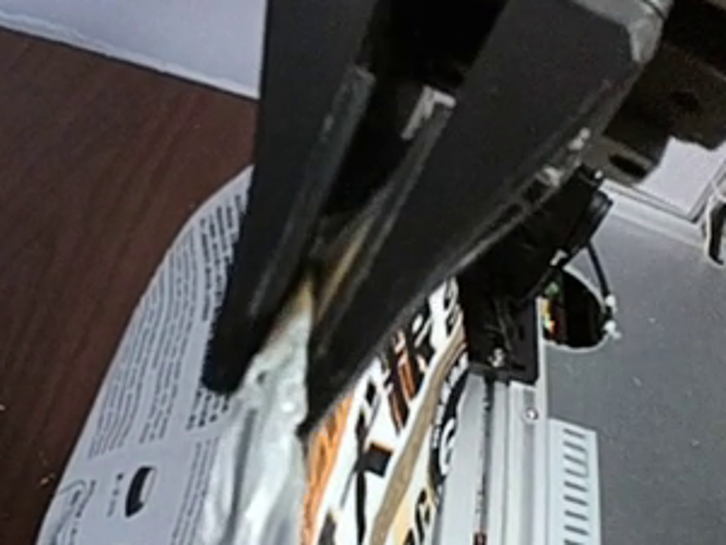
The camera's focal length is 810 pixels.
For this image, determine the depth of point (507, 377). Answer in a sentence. The z-distance from the camera to point (507, 377) is 22.1 in.
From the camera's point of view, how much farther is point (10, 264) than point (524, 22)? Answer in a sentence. Seen from the camera, point (10, 264) lies further off than point (524, 22) by about 15.5 in.
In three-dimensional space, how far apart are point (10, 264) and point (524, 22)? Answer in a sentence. The 3D distance between point (10, 264) and point (524, 22) comes to 18.5 in.
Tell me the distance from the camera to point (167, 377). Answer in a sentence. Looking through the camera, point (167, 377) is about 9.4 in away.
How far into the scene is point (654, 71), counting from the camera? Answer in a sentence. As far as I can tell, point (654, 71) is 5.3 in from the camera.
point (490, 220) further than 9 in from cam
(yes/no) No
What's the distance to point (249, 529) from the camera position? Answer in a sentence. Seen from the camera, point (249, 529) lies at a depth of 3.4 in.
